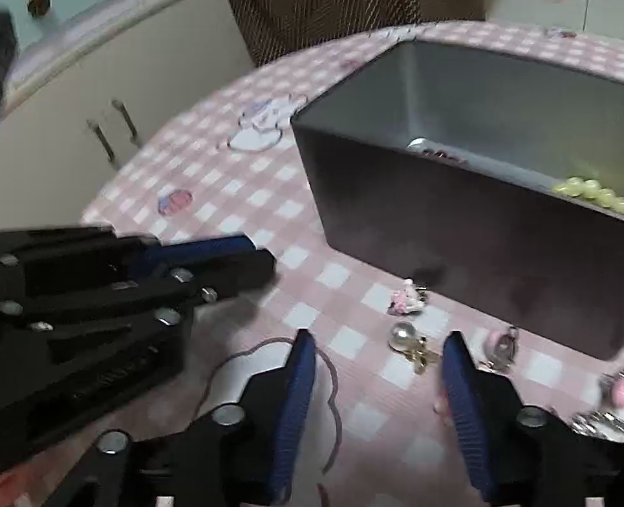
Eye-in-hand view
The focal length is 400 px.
<question>Is distance camera to the spot at pixel (258,92) smaller than 10 cm? Reply YES or NO.</question>
<answer>NO</answer>
<question>how far the spot at pixel (258,92) from the spot at pixel (540,196)
A rough figure will do.</question>
<answer>around 29 cm</answer>
<question>what depth is the spot at pixel (394,421) at
A rough figure will do.</question>
<answer>around 13 cm</answer>
<question>camera to the spot at pixel (403,192) distance pls
A rough figure will do.</question>
<answer>around 13 cm</answer>
<question>How much farther off is the spot at pixel (355,477) than the spot at pixel (53,341)? A rough figure will do.</question>
<answer>around 4 cm</answer>
<question>What distance separates the spot at pixel (403,192) from the spot at pixel (53,341)? A rough figure will do.</question>
<answer>around 11 cm</answer>
<question>What depth does the camera see the spot at pixel (378,250) at? A rough figure will do.</question>
<answer>around 16 cm</answer>
<question>Using depth, how far is the spot at pixel (394,421) from the spot at pixel (378,250)? A rough figure will do.</question>
<answer>around 7 cm</answer>
